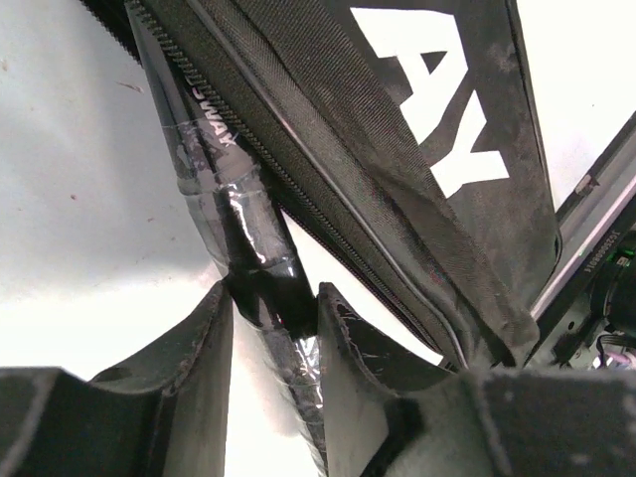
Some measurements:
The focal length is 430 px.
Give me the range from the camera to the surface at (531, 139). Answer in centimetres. 21.9 centimeters
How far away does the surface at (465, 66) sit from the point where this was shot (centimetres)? 18.2 centimeters
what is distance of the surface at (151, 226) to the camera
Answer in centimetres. 14.3 centimeters
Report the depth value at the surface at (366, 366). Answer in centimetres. 8.1 centimeters
